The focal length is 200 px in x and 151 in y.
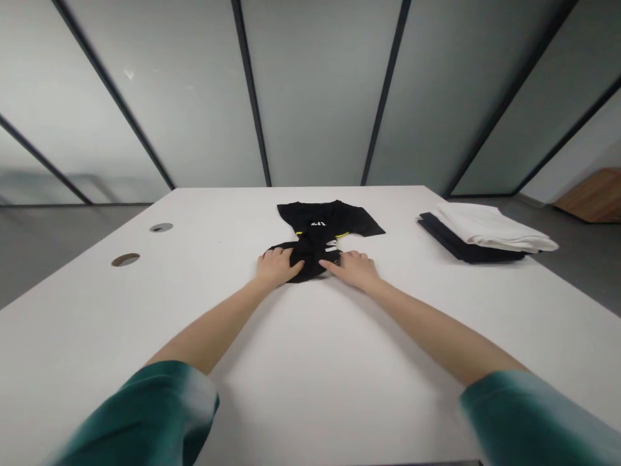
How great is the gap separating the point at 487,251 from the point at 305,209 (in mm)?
569

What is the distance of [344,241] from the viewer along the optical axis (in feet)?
1.928

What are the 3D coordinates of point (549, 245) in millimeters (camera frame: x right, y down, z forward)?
(536, 38, 452)

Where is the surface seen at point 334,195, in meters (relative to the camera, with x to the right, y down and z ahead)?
(0.103, -0.214, 0.869)

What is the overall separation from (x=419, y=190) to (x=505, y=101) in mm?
1642

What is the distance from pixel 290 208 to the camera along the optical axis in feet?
2.533

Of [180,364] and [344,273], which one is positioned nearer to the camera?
[180,364]

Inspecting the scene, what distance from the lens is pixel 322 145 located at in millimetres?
1868

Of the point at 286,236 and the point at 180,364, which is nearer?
the point at 180,364

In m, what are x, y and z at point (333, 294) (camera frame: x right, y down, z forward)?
(0.049, 0.173, 0.427)

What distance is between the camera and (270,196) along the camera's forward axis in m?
0.879

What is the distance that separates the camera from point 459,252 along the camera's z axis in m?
0.547

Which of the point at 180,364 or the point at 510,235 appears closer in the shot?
the point at 180,364

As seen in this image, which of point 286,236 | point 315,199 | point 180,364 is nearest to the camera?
point 180,364

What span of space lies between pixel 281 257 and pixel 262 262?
47mm

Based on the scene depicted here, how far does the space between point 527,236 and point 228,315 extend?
66.6 centimetres

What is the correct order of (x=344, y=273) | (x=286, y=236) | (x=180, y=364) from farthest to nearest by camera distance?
(x=286, y=236), (x=344, y=273), (x=180, y=364)

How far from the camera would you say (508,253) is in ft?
1.754

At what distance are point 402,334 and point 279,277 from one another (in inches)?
10.35

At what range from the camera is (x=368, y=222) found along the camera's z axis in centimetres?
68.0

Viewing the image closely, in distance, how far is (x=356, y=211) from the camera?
28.68 inches

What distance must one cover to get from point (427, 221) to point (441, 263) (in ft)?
0.722

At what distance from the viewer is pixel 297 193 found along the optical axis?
908mm
